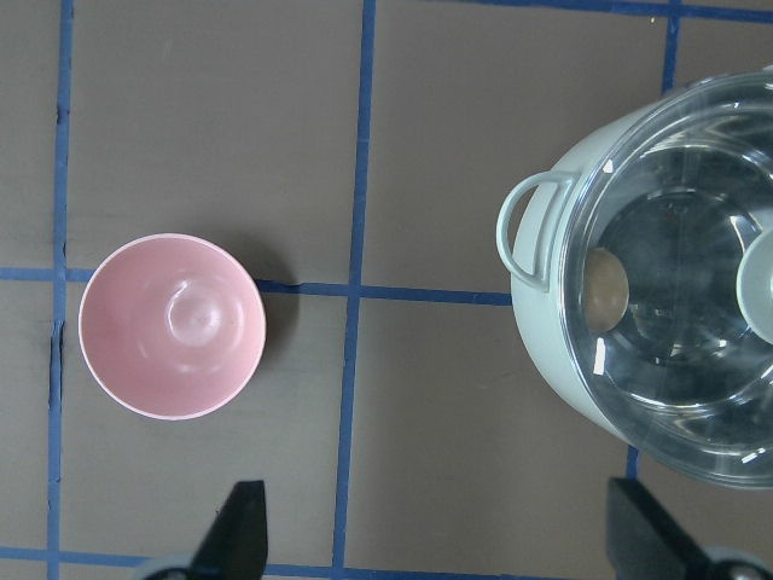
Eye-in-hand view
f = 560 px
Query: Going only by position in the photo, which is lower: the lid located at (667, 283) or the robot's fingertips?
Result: The robot's fingertips are lower in the photo.
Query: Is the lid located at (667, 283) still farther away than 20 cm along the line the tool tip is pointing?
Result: Yes.
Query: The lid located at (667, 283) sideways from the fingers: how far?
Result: Best guess: 7.7 in right.
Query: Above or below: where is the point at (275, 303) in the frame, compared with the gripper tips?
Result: In the frame, the point at (275, 303) is above the gripper tips.
